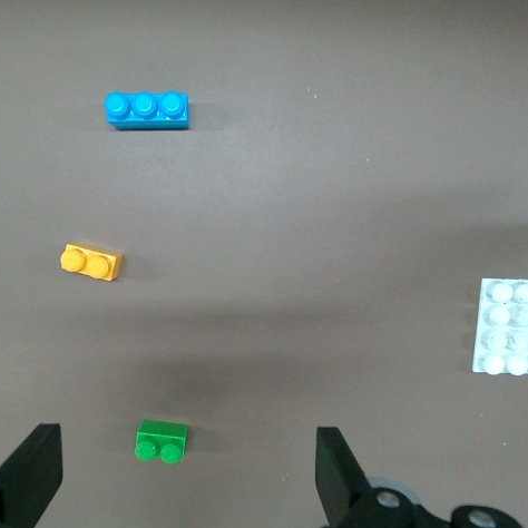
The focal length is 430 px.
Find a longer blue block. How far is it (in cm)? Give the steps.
Pixel: (142, 110)
Opposite edges: (106, 111), (187, 110)
Size in pixels = sqrt((187 - 106)**2 + (111 - 110)**2) = 81 px
True size ~ 9.3 cm
Distance from the camera = focal length * true size / size in pixels = 430 * 9.3 / 81 = 49.4 cm
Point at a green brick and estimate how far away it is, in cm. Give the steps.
Pixel: (159, 439)
Opposite edges: (136, 439), (185, 444)
Size in pixels = sqrt((185 - 136)**2 + (444 - 439)**2) = 49 px
True size ~ 6.2 cm
Distance from the camera = focal length * true size / size in pixels = 430 * 6.2 / 49 = 54.4 cm
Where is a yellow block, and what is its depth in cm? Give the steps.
Pixel: (89, 261)
Opposite edges: (61, 254), (120, 268)
Size in pixels = sqrt((120 - 61)**2 + (268 - 254)**2) = 61 px
True size ~ 7.0 cm
Distance from the camera = focal length * true size / size in pixels = 430 * 7.0 / 61 = 49.3 cm
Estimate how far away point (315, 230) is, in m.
0.56
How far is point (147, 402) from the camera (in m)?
0.58
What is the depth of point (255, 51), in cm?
53.1
